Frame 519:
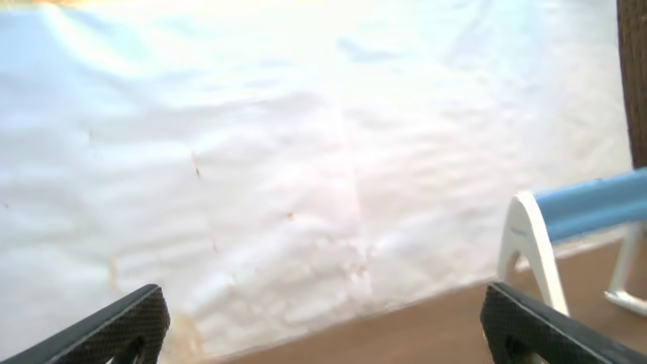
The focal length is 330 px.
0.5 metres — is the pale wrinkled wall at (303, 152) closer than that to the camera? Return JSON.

{"result": false}

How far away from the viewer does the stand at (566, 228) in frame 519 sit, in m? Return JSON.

{"result_m": 0.456}

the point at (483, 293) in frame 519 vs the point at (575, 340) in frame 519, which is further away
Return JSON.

{"result": "point at (483, 293) in frame 519"}

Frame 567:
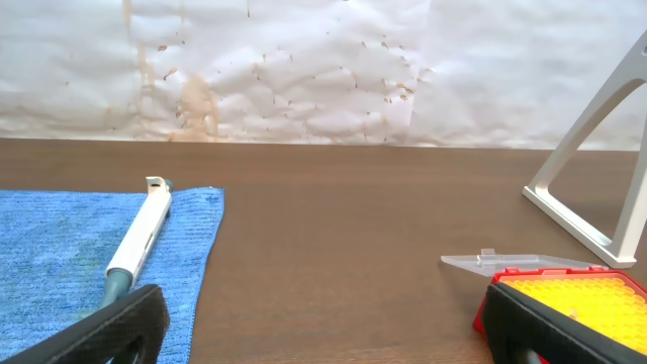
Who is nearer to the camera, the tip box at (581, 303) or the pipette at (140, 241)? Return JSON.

{"result": "tip box"}

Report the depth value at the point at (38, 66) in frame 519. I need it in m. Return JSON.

{"result_m": 0.549}

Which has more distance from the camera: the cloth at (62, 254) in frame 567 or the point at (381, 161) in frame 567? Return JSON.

{"result": "point at (381, 161) in frame 567"}

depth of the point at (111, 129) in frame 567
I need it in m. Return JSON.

{"result_m": 0.578}

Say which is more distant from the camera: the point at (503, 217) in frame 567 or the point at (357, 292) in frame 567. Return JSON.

{"result": "point at (503, 217) in frame 567"}

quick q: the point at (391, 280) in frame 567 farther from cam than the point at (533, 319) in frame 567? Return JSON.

{"result": true}

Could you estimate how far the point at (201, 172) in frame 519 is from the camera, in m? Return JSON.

{"result_m": 0.620}

